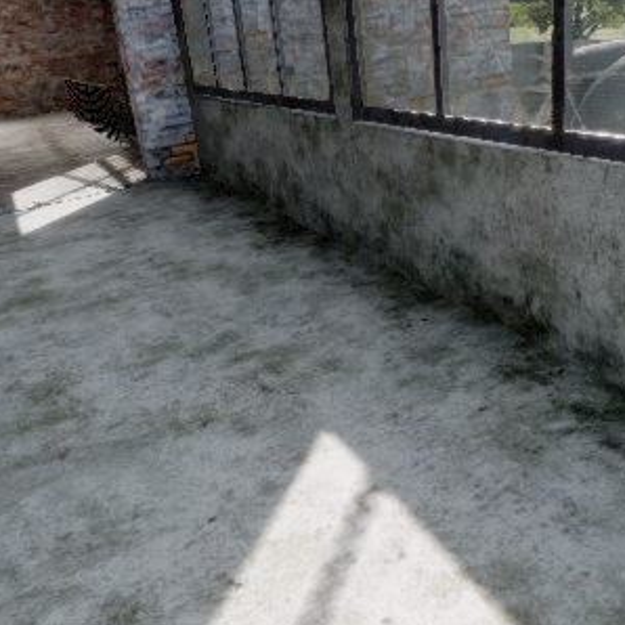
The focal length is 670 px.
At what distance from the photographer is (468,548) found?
1872mm

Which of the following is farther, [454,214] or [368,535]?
[454,214]

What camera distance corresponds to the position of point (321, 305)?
3.45 metres

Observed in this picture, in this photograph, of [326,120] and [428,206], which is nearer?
[428,206]

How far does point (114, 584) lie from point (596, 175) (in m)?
1.98

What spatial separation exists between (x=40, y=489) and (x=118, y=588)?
0.61 metres

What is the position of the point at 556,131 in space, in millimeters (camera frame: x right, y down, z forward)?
(884, -667, 2406)

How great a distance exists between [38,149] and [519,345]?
29.2 ft

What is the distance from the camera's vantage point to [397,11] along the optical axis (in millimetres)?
7211

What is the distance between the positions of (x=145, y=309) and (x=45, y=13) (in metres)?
13.8

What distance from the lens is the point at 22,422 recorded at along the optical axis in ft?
8.97

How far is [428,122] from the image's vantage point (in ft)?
10.1

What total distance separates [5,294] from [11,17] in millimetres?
12924

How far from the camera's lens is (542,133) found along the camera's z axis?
247 centimetres

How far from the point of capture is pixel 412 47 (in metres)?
7.44

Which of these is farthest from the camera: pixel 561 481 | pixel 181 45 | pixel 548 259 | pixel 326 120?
pixel 181 45

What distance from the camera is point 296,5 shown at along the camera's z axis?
6708 millimetres

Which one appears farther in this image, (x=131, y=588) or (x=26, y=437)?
(x=26, y=437)

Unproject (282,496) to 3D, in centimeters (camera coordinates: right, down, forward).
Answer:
(-10, 56, 215)

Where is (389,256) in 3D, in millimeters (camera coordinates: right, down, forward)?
(427, -328, 3761)

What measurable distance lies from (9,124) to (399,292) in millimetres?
12952

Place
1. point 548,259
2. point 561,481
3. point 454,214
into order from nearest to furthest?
1. point 561,481
2. point 548,259
3. point 454,214

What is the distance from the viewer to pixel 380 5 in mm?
7104
